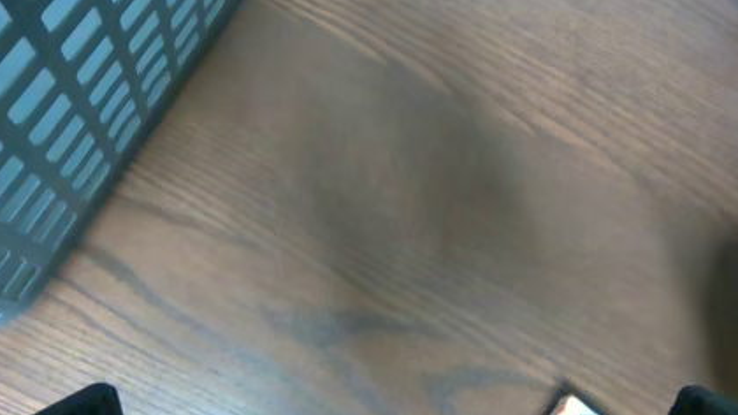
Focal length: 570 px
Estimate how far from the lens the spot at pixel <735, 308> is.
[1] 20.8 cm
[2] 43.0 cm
[2] 43.0 cm
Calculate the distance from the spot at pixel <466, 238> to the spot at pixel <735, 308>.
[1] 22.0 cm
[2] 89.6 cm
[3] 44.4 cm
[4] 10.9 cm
[1] 22.0 cm
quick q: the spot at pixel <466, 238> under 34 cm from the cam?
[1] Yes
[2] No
[2] No
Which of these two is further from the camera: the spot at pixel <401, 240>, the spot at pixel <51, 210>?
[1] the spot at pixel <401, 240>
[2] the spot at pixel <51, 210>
[1] the spot at pixel <401, 240>
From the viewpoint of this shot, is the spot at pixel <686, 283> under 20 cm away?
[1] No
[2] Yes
[1] No
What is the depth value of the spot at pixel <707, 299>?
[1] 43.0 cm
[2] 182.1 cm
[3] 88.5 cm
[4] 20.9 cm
[1] 43.0 cm
